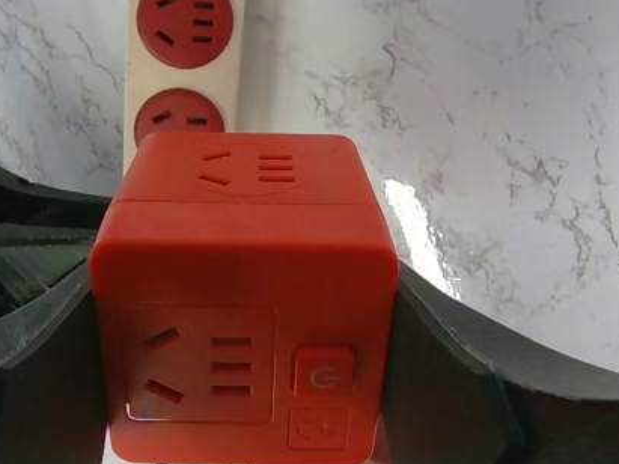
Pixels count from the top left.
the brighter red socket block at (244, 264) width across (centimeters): 6
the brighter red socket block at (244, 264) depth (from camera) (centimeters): 11
